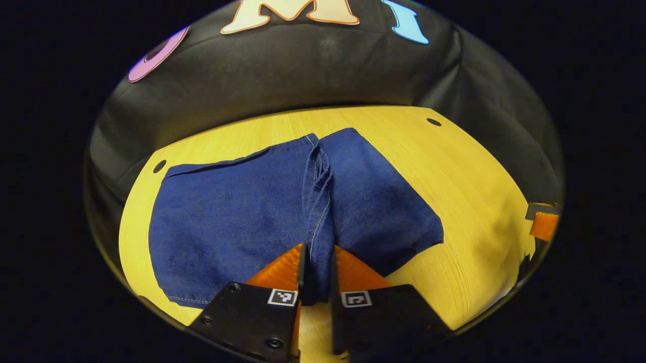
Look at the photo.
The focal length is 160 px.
closest to lens, point (x=203, y=143) or point (x=458, y=167) = Point (x=458, y=167).
distance from camera to point (x=367, y=200) = 16 cm.
farther of point (x=375, y=146) and point (x=305, y=151) = Point (x=375, y=146).
depth at point (x=279, y=294) = 6 cm.
point (x=384, y=179) distance from lens = 18 cm.
point (x=305, y=151) → point (x=279, y=294) length = 20 cm.
